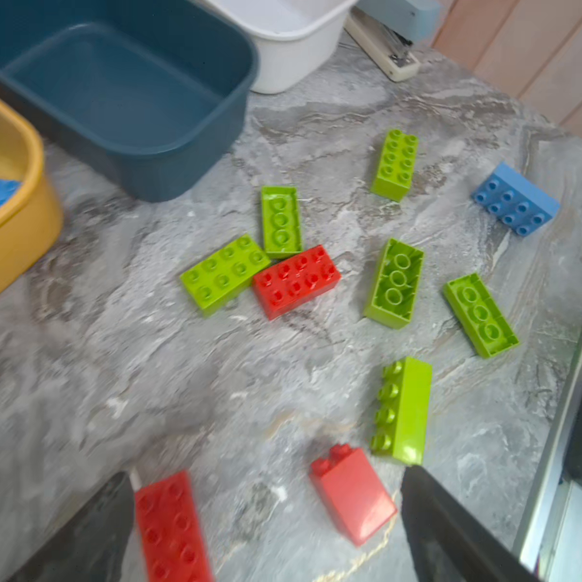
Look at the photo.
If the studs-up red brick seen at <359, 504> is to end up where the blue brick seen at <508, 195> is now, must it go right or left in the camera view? right
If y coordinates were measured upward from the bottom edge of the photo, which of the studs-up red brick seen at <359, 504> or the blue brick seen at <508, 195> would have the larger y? the blue brick
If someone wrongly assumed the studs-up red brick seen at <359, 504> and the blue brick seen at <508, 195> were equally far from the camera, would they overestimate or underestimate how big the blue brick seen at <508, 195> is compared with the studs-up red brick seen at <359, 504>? underestimate
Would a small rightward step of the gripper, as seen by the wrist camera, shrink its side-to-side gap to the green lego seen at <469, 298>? yes
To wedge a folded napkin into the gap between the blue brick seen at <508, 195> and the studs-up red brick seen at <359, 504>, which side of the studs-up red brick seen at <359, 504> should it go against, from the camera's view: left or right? right
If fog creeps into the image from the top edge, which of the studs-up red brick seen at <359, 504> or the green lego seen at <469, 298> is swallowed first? the green lego
